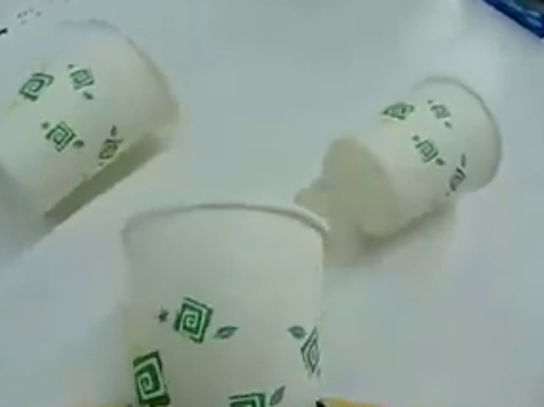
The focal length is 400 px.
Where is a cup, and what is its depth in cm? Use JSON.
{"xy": [221, 345], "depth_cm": 9.5}
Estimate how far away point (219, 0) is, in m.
0.331
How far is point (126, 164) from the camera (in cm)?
21.6
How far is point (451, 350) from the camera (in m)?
0.176
